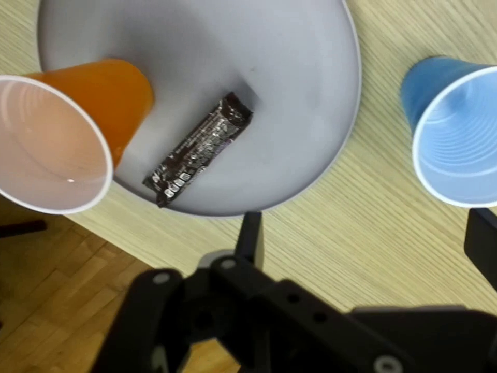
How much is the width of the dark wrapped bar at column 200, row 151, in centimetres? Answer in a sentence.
The dark wrapped bar at column 200, row 151 is approximately 3.0 cm in width.
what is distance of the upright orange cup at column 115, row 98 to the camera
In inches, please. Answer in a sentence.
The upright orange cup at column 115, row 98 appears at a camera distance of 10.3 in.
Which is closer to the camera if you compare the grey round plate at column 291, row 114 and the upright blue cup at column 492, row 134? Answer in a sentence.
Checking the grey round plate at column 291, row 114 against the upright blue cup at column 492, row 134, the one with less depth is the upright blue cup.
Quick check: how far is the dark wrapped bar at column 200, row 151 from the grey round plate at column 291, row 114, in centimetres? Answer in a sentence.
The straight-line distance between the dark wrapped bar at column 200, row 151 and the grey round plate at column 291, row 114 is 8.7 cm.
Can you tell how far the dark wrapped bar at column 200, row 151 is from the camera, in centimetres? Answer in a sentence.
The dark wrapped bar at column 200, row 151 has a depth from the camera of 32.9 cm.
